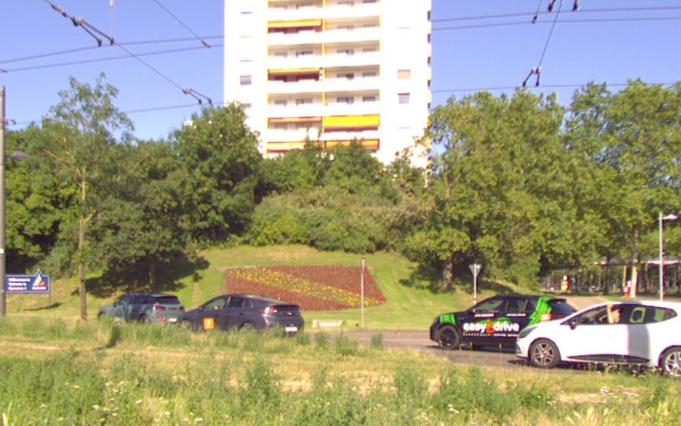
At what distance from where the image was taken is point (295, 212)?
181ft

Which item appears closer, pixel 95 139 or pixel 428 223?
pixel 95 139

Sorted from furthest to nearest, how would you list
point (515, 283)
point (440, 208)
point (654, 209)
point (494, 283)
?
point (654, 209), point (515, 283), point (494, 283), point (440, 208)

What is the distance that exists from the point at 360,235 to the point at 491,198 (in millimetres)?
9677

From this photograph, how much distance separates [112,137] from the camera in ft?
87.1

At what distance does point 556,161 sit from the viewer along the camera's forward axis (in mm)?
74676

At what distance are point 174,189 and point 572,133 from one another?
43.6 m

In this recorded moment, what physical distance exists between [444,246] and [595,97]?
38.6 m

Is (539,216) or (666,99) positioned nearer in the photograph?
(539,216)

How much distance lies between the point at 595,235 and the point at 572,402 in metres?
62.6

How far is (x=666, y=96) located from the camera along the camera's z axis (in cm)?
7178

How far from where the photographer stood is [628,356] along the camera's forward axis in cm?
1583

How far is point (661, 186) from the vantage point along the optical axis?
7055cm

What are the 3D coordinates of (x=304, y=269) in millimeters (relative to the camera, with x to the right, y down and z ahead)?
(-2300, 3495, 50222)

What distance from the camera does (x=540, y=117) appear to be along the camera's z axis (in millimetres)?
78339

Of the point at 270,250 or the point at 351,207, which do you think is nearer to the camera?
the point at 270,250

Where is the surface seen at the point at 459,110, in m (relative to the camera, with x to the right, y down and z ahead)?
(6.98, -5.90, 49.28)

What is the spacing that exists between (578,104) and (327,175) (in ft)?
92.2

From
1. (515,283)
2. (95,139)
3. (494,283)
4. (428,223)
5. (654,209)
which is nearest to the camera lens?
(95,139)

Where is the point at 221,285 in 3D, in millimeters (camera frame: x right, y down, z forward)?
(-7222, 4247, 47902)

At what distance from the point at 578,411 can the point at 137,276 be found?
4349cm

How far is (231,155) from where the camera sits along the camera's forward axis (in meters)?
51.4

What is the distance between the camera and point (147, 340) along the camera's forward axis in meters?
19.2
